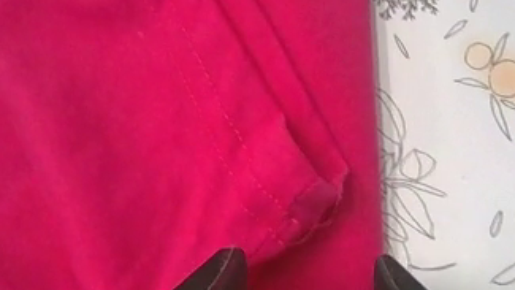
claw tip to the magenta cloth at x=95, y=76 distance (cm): 9.5
